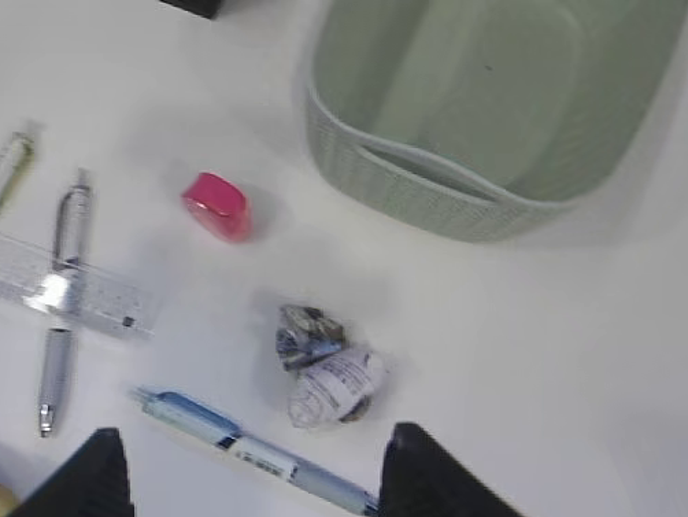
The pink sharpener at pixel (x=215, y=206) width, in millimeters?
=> 42
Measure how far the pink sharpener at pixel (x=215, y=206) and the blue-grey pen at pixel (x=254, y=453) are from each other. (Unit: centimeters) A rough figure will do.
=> 13
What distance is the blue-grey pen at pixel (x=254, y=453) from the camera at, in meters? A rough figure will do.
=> 0.34
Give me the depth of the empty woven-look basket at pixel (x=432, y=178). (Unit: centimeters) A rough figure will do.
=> 31
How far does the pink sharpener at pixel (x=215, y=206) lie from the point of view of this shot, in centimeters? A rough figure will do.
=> 35
